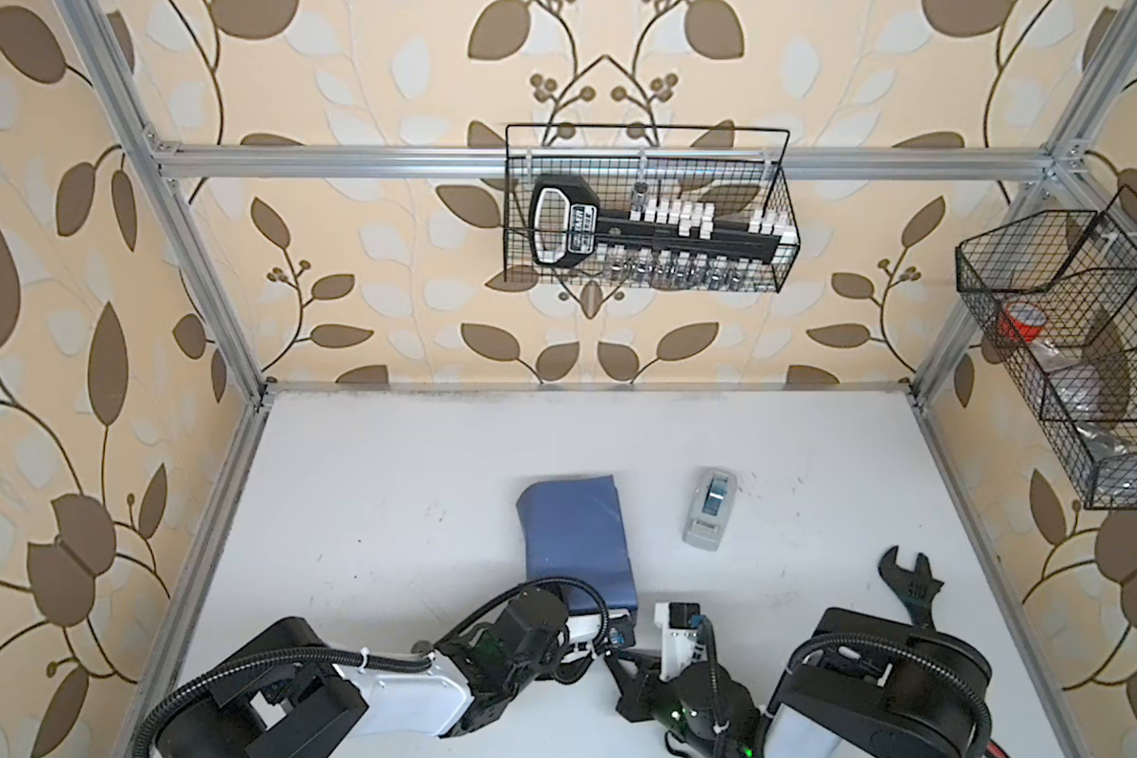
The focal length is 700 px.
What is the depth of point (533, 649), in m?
0.709
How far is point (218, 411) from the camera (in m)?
1.152
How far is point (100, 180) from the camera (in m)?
0.860
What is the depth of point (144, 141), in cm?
90.5
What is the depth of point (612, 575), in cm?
93.5
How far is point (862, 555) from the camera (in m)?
1.006
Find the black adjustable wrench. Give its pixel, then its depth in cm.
(915, 589), 96.7 cm
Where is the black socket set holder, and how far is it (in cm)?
(569, 228), 85.8 cm
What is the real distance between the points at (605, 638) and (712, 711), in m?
0.137
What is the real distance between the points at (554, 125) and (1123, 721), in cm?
100.2
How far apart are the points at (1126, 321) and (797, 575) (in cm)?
48.1
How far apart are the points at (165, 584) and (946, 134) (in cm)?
123.3
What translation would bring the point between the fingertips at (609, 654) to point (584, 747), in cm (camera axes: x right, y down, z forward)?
-3.5, 9.8, -5.5
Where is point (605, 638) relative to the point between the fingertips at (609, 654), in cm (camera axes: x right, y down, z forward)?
-1.6, -5.5, -13.3
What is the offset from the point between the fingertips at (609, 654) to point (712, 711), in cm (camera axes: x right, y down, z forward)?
8.2, -0.3, -21.2
